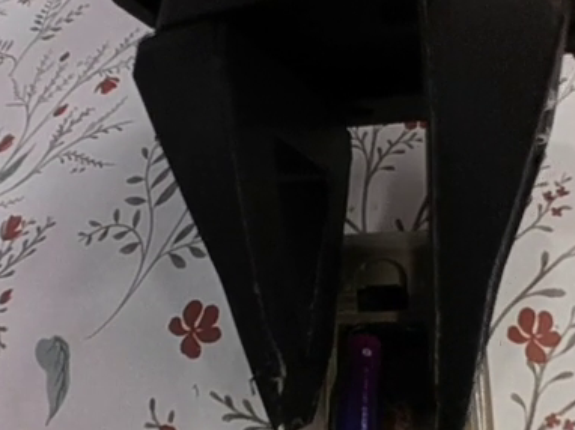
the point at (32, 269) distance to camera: 169 mm
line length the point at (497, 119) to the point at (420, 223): 89 mm
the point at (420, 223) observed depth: 152 mm
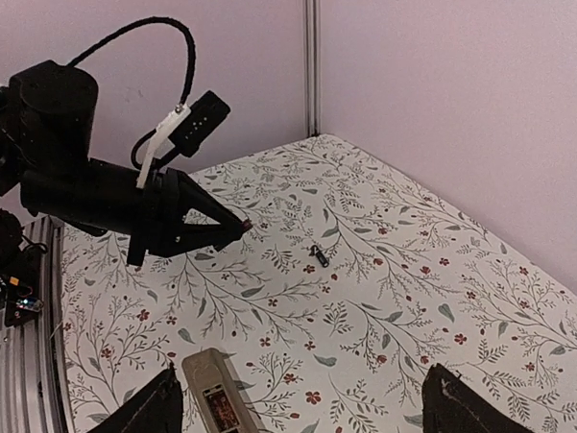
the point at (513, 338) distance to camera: 344 mm
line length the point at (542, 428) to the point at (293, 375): 309 mm
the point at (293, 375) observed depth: 341 mm
